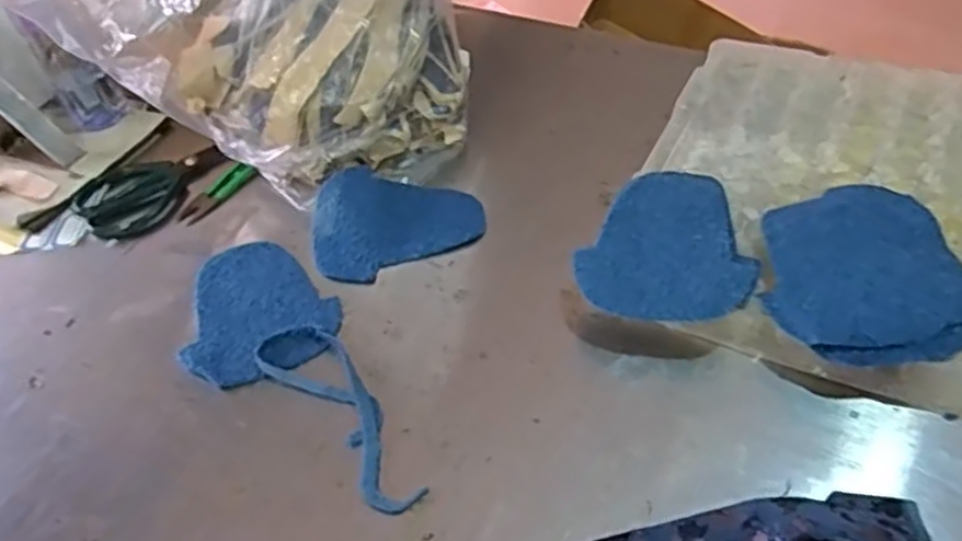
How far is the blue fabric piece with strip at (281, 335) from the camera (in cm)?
59.2
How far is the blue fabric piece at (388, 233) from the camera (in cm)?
68.6
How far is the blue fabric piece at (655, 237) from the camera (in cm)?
59.3
